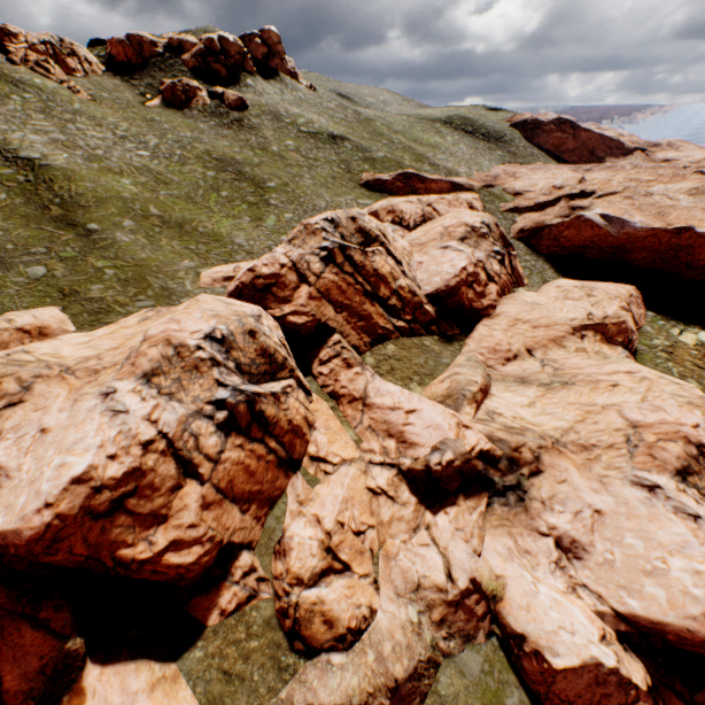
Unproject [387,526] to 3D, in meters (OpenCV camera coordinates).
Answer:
(1.88, 9.35, 19.62)

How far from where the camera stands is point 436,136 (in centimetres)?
7210

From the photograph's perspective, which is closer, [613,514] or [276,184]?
[613,514]

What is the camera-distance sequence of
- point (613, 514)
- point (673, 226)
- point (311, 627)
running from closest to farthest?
point (311, 627), point (613, 514), point (673, 226)

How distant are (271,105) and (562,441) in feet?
213

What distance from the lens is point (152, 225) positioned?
111ft

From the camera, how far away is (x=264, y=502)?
18841mm

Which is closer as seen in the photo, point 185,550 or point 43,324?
point 185,550

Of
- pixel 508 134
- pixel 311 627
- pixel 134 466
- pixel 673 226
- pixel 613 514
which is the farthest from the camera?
pixel 508 134

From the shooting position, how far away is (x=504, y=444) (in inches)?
865

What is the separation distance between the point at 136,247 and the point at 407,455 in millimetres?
28125

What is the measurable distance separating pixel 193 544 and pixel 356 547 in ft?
25.0

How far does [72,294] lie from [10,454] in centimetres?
1481

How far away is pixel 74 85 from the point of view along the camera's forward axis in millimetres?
47948

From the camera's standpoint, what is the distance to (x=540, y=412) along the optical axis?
2465 cm

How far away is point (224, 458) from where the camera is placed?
1687 centimetres

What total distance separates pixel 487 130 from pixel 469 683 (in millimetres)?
87376

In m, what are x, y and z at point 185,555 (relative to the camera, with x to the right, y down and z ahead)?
(-6.79, 8.24, 14.80)

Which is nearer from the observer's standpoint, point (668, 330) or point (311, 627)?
point (311, 627)

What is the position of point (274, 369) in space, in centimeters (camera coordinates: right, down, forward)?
(-460, 99, 2177)

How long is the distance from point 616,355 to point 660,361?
8693mm

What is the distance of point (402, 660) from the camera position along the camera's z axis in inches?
597

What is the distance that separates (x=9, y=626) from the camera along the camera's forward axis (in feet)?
40.5
